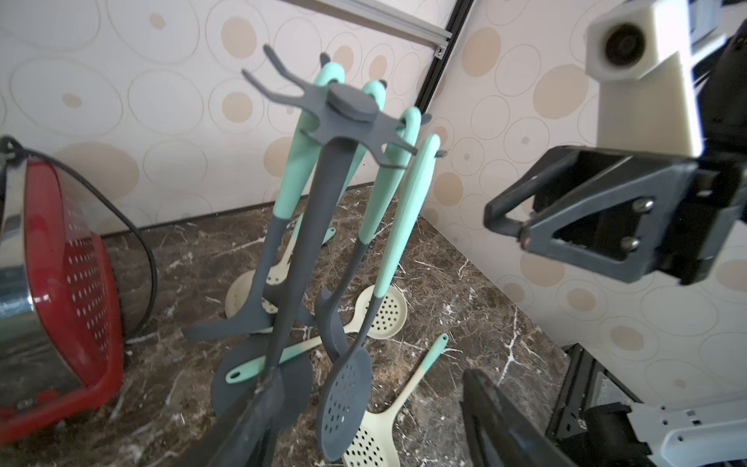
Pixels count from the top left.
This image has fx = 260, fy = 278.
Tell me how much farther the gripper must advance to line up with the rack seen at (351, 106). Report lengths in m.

about 0.074 m

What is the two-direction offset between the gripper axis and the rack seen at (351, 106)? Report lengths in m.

left: 0.009 m, then up: 0.082 m

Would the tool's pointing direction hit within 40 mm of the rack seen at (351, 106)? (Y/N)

N

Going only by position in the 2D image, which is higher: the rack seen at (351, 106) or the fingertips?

the rack seen at (351, 106)

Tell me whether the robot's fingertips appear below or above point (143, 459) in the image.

above

